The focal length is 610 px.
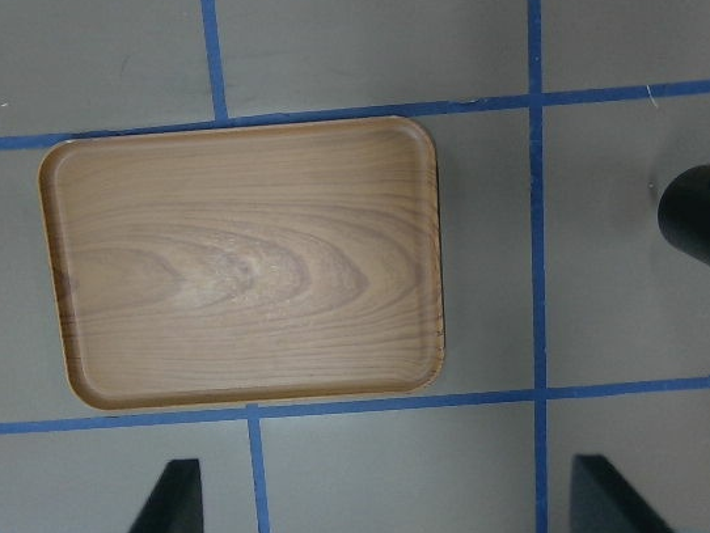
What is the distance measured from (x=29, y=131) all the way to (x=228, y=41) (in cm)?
17.0

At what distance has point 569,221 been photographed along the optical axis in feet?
1.59

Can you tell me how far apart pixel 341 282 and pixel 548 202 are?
175mm

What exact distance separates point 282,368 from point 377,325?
8.7 centimetres

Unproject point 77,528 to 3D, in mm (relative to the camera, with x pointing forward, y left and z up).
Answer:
(529, 243, -230)

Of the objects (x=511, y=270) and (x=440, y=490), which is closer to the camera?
(x=511, y=270)

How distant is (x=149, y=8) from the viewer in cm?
44.4

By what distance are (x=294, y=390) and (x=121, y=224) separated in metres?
0.19

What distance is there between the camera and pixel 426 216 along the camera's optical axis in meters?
0.48

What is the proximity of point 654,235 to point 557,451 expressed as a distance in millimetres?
197

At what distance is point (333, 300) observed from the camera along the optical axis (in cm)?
49.0

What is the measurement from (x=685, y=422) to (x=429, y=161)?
31.1cm

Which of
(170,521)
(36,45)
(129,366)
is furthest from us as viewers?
(129,366)

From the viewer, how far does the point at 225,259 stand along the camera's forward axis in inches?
18.98

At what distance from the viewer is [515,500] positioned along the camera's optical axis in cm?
53.3

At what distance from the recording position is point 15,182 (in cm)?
46.6

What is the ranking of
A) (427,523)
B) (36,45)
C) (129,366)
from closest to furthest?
(36,45) → (129,366) → (427,523)

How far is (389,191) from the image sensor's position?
473 mm

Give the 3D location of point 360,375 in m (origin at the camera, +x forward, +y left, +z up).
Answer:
(0.504, -0.005, -0.090)

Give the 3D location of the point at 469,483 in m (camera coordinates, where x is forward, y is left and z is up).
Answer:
(0.528, -0.098, -0.187)

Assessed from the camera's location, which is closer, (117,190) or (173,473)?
(173,473)

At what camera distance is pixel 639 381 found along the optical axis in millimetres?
512
